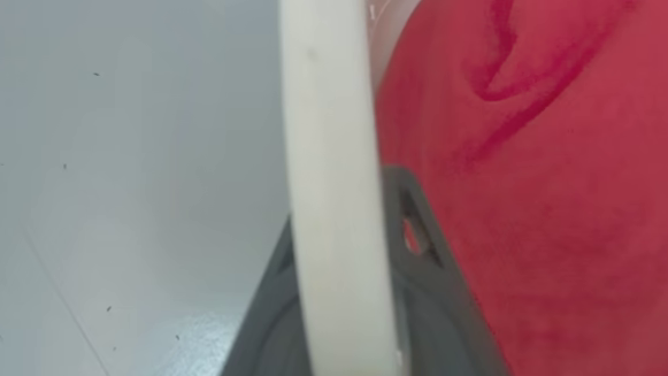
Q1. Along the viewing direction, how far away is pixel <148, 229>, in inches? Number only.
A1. 8.4

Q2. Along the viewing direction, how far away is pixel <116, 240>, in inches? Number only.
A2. 8.4

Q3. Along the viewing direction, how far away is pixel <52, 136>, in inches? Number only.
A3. 8.4

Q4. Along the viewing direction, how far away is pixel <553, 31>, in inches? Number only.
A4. 5.7

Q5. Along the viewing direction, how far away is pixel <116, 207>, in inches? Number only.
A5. 8.4

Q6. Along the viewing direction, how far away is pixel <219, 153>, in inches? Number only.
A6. 8.4

